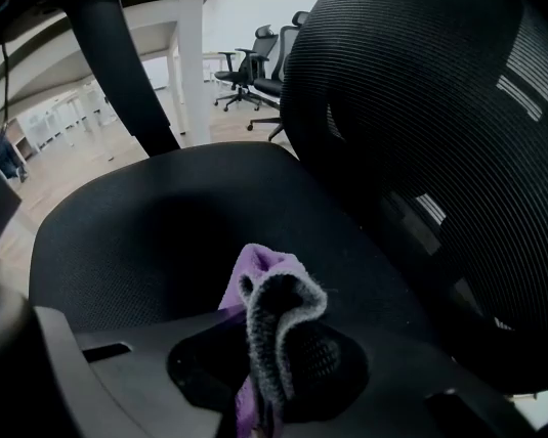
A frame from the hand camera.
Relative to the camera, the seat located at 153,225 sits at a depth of 12.7 centimetres.
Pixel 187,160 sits 18.0 centimetres from the camera.
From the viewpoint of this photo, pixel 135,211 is 12.9 centimetres away.
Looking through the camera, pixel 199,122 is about 140.2 centimetres away.
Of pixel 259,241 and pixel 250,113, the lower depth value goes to pixel 259,241.
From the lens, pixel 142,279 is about 9.9 centimetres away.
